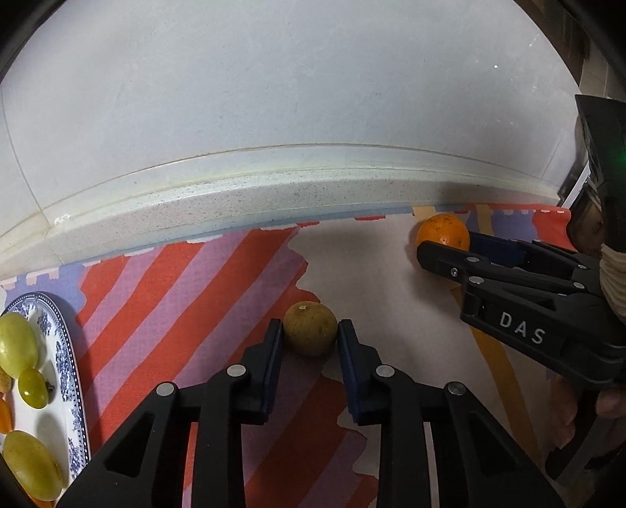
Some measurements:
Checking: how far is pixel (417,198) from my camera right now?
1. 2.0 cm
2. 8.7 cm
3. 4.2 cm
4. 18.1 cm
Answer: 4.
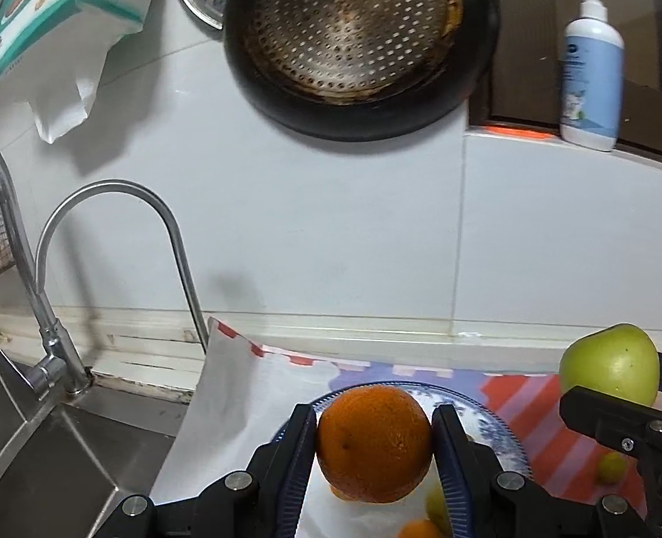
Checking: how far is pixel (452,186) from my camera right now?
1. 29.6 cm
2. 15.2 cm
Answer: 1.
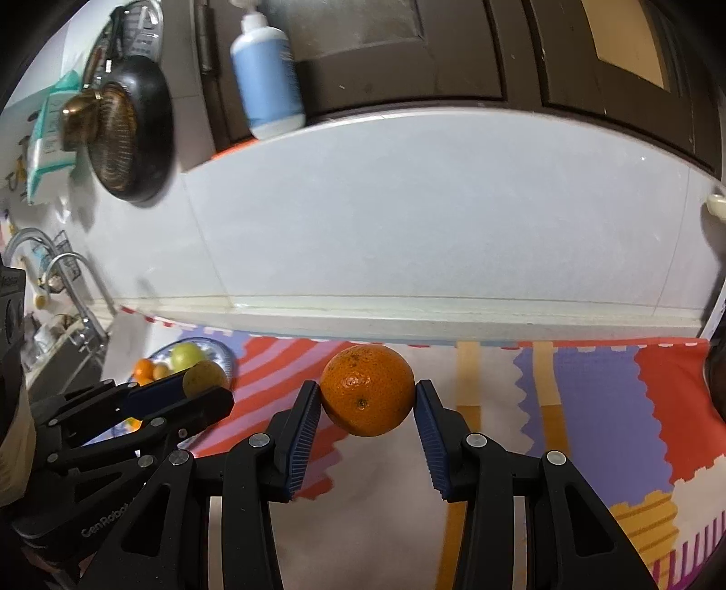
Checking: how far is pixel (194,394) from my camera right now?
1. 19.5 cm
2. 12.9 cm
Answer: 2.
